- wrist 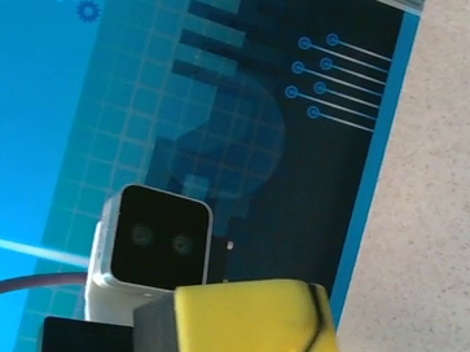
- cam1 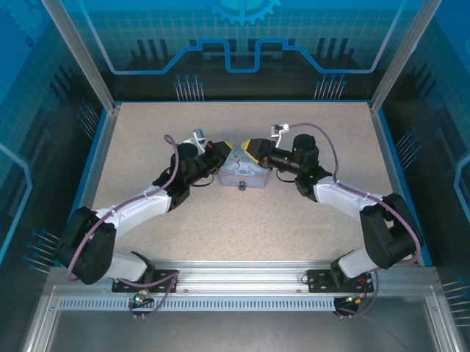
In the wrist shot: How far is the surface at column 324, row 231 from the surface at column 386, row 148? Approx. 0.15m.
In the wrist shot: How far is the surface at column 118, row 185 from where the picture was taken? Approx. 0.70m.
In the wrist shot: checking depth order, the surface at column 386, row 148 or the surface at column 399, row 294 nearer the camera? The surface at column 399, row 294.
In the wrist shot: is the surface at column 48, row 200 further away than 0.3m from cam Yes.
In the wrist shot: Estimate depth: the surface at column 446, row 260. Approx. 0.46m.
